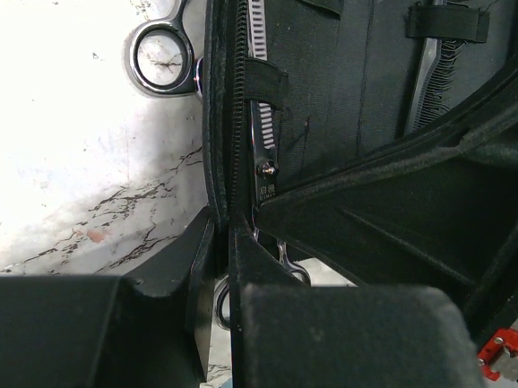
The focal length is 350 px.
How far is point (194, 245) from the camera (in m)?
0.103
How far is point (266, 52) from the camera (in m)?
0.150
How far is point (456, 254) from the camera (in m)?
0.114
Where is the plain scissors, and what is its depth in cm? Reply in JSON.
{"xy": [188, 82], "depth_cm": 14.1}
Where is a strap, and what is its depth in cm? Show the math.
Position in the image: (454, 22)
Edges: (446, 39), (449, 5)
Apparent span = √((449 - 446)² + (39 - 5)²) = 34 px
Real span ≈ 1.9 cm
Depth = focal length · real span / apparent span = 350 · 1.9 / 34 = 19.6 cm
